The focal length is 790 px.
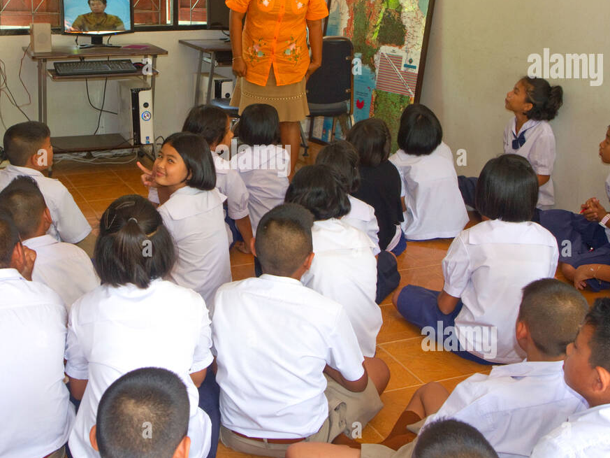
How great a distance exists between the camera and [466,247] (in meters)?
2.87

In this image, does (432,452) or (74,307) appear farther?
(74,307)

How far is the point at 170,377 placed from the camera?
1425 millimetres

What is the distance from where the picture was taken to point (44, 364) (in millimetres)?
1929

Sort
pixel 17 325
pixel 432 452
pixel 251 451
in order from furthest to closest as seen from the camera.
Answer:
1. pixel 251 451
2. pixel 17 325
3. pixel 432 452

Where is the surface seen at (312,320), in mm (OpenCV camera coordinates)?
(19, 238, 2067)

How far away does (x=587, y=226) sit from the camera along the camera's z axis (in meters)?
4.05

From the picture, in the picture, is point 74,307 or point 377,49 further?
point 377,49

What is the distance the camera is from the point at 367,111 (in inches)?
231

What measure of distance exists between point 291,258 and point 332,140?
399 centimetres

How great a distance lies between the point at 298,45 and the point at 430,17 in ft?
3.47

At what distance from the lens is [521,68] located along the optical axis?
4.71 m

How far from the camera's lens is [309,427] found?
2.20 metres

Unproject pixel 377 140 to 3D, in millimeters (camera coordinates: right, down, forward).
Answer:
(328, -403, 3573)

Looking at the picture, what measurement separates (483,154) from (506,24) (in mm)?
836

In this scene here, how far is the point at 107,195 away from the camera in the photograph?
488 cm

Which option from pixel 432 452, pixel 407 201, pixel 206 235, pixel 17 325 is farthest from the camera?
pixel 407 201

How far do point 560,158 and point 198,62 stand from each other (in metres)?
2.79

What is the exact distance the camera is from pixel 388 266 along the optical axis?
11.6ft

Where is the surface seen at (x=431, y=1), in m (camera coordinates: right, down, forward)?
(0.85, -1.53, 5.28)

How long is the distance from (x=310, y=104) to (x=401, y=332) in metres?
2.51

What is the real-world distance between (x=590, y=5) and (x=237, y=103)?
7.13 feet
